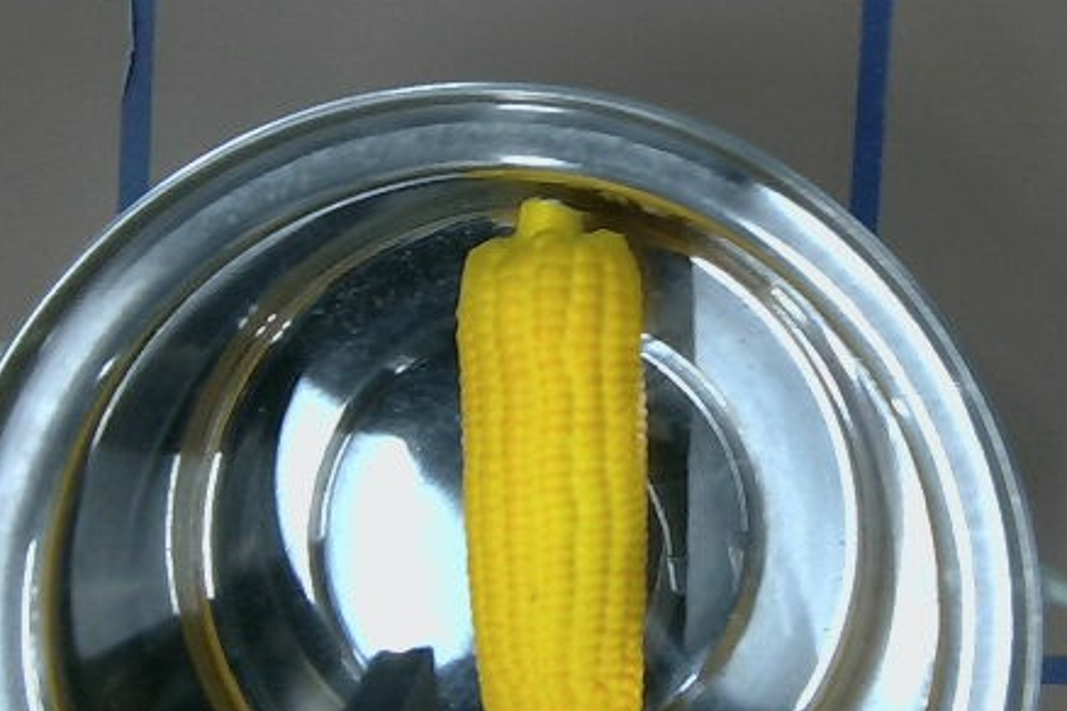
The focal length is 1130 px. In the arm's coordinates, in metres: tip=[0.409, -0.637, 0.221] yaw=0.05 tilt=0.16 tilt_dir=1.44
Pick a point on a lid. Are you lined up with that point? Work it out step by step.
Lid: pixel (203, 512)
Spot straight below the gripper: (720, 482)
Gap right in the picture: about -0.143 m
Gap up in the picture: about 0.000 m
Picture right, in the arm's axes = (cos(yaw), sin(yaw)) = (cos(0.05), sin(0.05)) = (0.999, 0.050)
Picture up, in the arm's axes = (-sin(yaw), cos(yaw)) = (-0.050, 0.999)
Move = gap right * picture right + gap up * picture up = -0.143 * (0.999, 0.050) + 0.000 * (-0.050, 0.999) = (-0.143, -0.007) m
New position = tip + move = (0.409, -0.637) + (-0.143, -0.007) = (0.266, -0.644) m
Length of the move = sqrt((-0.143)^2 + (-0.007)^2) = 0.143 m
Lined up (within 0.02 m)? 0.143 >= 0.02, so no
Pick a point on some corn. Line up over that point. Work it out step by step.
Corn: pixel (554, 290)
Spot straight below the gripper: (720, 482)
Gap right in the picture: about -0.042 m
Gap up in the picture: about 0.058 m
Picture right, in the arm's axes = (cos(yaw), sin(yaw)) = (cos(0.05), sin(0.05)) = (0.999, 0.050)
Picture up, in the arm's axes = (-sin(yaw), cos(yaw)) = (-0.050, 0.999)
Move = gap right * picture right + gap up * picture up = -0.042 * (0.999, 0.050) + 0.058 * (-0.050, 0.999) = (-0.045, 0.056) m
New position = tip + move = (0.409, -0.637) + (-0.045, 0.056) = (0.364, -0.581) m
Length of the move = sqrt((-0.045)^2 + 0.056^2) = 0.072 m
Lined up to begin with (within 0.02 m)? 0.072 >= 0.02, so no
